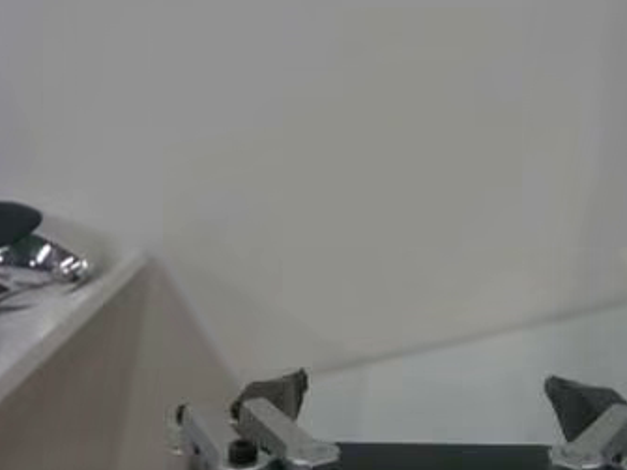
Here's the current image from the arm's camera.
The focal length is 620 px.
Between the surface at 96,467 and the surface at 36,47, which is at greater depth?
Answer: The surface at 96,467.
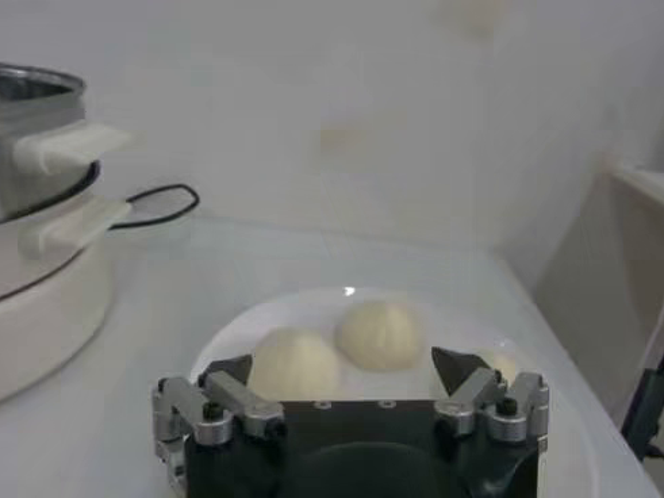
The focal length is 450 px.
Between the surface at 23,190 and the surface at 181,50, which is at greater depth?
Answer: The surface at 181,50.
